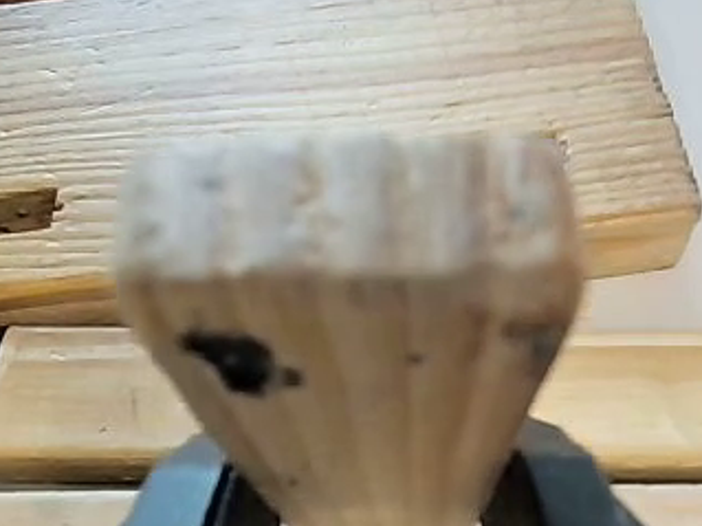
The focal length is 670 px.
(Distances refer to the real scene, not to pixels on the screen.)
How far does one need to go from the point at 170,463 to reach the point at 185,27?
0.433 ft

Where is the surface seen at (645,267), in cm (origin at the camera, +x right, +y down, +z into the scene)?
(6.9, 0.1, 15.5)

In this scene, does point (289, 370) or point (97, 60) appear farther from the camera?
point (97, 60)

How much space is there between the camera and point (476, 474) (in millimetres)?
65

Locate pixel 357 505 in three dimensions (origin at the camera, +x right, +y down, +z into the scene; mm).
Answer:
(1, 27, 72)

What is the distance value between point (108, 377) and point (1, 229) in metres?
0.046

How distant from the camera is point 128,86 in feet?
0.564

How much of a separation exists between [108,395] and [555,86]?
0.117m

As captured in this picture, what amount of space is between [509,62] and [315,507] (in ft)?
0.398

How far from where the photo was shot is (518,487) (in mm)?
71

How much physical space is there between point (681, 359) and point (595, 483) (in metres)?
0.078

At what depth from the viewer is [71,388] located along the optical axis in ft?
0.460

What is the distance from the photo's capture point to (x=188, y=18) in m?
0.181

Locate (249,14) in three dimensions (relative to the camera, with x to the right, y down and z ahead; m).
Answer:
(-0.024, -0.059, 0.179)

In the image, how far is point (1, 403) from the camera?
14.1 centimetres

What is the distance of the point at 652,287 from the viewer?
0.154m

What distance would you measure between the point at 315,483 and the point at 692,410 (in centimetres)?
9.2

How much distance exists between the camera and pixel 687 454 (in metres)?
0.120

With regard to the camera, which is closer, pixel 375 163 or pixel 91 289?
pixel 375 163

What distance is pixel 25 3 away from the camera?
0.194 meters

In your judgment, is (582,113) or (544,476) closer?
(544,476)
